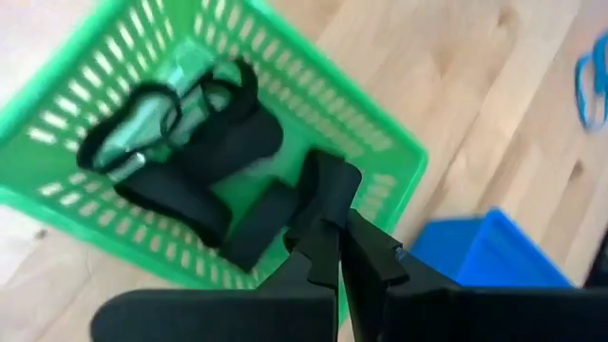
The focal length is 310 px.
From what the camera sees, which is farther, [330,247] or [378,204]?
[378,204]

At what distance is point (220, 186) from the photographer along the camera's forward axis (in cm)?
17.3

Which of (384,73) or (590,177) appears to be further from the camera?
(590,177)

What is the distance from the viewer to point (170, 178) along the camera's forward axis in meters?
0.142

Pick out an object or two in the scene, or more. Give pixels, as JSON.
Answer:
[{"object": "black rubber band", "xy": [327, 180]}]

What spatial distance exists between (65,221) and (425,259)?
0.643 ft

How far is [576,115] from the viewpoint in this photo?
0.308 metres

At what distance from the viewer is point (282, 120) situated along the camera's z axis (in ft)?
0.613

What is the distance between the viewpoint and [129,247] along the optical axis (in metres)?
0.111

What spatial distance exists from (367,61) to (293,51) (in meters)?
0.091

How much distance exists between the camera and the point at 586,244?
0.323 m

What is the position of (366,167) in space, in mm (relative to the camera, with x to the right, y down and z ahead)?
(36, -4, 186)

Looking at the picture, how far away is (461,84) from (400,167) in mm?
128

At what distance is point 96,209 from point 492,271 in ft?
0.905

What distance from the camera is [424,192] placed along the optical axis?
0.235 m

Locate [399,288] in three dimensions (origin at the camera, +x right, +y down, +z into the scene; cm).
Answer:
(1.7, 2.1, 5.7)

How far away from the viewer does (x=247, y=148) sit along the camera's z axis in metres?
0.145

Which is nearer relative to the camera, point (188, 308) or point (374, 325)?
point (188, 308)
